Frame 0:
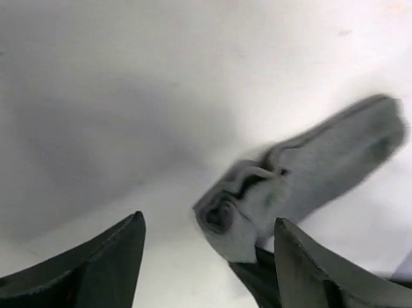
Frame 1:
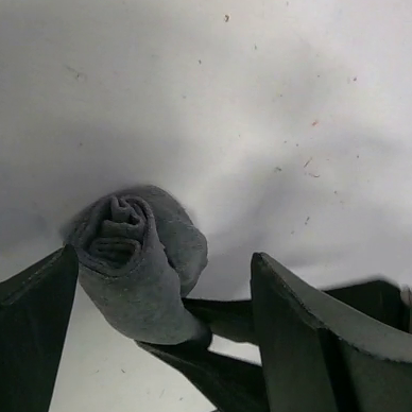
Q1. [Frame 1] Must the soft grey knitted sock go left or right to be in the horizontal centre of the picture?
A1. right

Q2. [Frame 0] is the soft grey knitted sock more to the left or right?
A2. right

